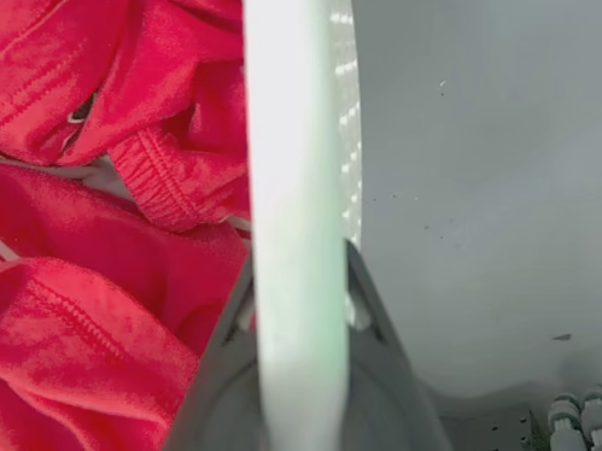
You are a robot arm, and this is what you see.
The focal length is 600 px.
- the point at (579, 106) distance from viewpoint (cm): 38.9
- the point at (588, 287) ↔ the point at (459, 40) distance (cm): 19.7
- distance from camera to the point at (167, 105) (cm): 19.8
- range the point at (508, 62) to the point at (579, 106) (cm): 5.4
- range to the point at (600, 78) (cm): 38.0
